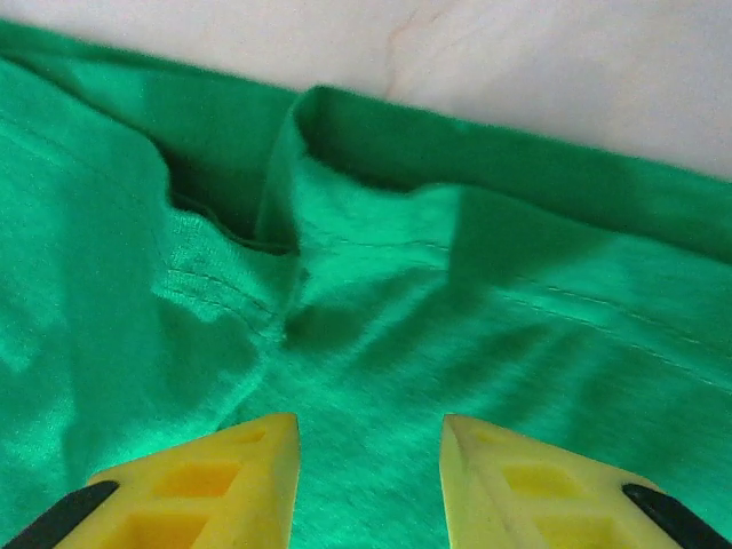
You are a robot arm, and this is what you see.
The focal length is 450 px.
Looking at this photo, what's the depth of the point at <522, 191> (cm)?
Approximately 8.9 cm.
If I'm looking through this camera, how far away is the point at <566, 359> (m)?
Estimated at 0.095 m.
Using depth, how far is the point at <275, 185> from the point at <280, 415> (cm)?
Approximately 4.9 cm.
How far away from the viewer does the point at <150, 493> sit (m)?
Roughly 0.062 m.
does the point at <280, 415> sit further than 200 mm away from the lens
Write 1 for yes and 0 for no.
0
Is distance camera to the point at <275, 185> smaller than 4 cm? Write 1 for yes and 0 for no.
0
